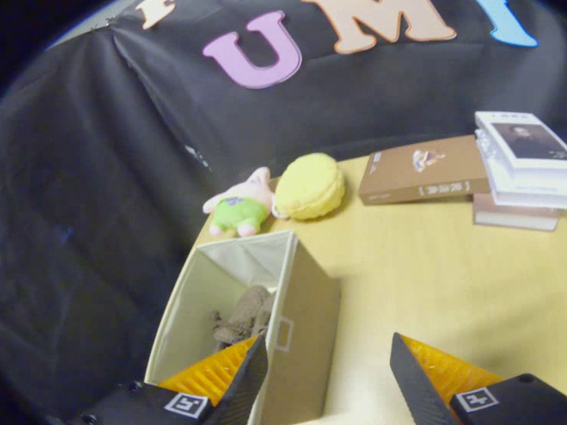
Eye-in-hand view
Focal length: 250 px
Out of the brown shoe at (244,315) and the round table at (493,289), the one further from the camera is the brown shoe.
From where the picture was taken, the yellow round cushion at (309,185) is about 51.9cm away.
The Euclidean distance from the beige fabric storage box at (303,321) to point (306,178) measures 35.1cm.
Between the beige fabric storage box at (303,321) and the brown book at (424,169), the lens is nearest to the beige fabric storage box.
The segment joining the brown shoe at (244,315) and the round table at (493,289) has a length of 40.0cm.
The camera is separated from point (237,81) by 78.2cm.
